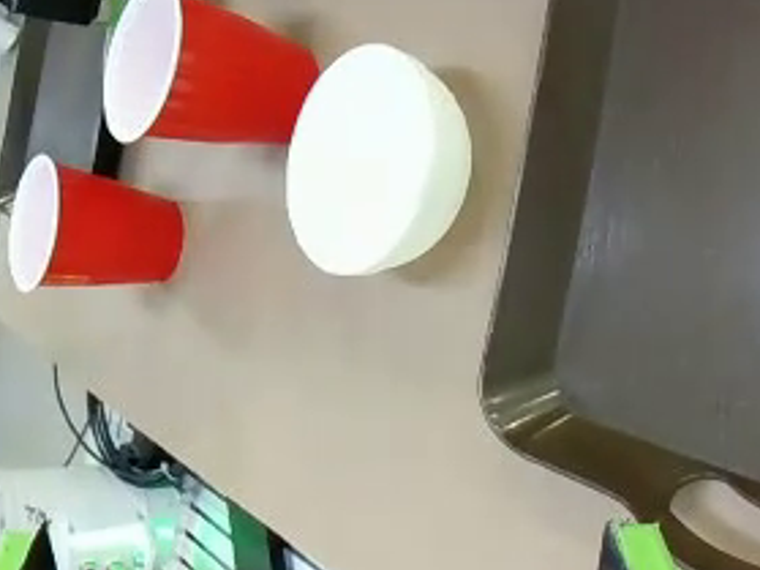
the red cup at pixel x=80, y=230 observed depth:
66.9 centimeters.
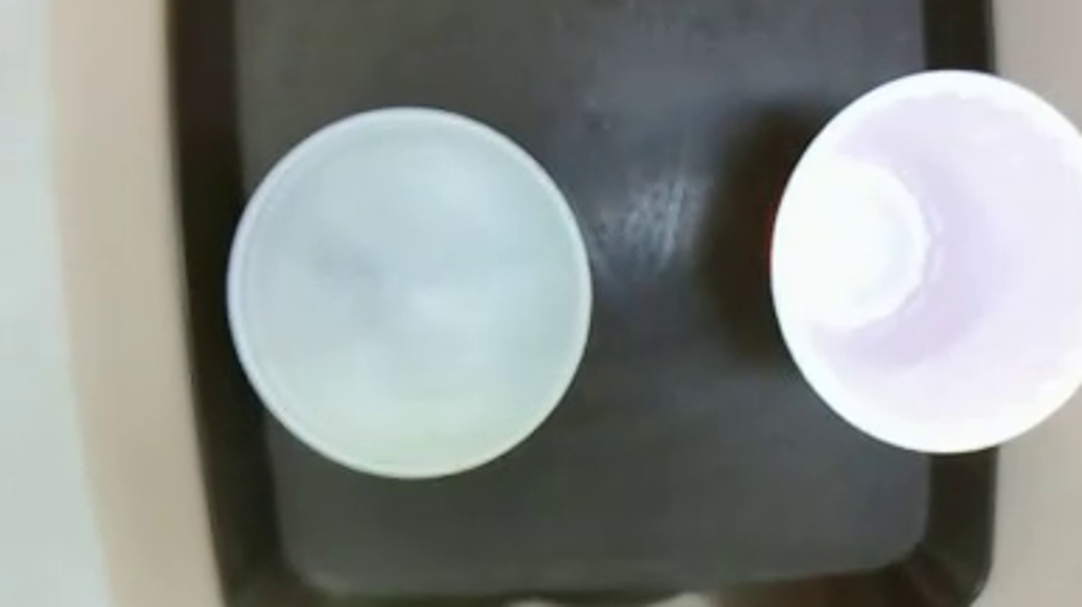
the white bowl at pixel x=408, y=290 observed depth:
35.3 centimeters.
